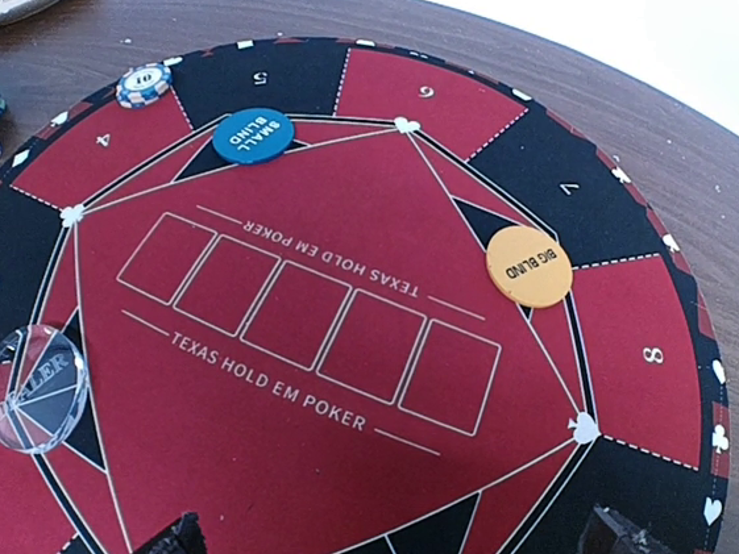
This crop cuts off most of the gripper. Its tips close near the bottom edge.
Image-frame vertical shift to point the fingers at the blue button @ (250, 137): up
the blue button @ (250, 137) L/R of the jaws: left
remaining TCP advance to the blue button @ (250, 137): 19.6 cm
